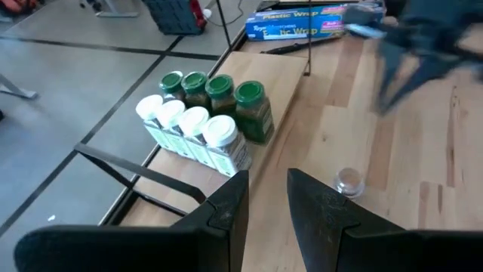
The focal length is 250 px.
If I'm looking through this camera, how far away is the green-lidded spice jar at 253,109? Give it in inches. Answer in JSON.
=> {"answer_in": 14.1}
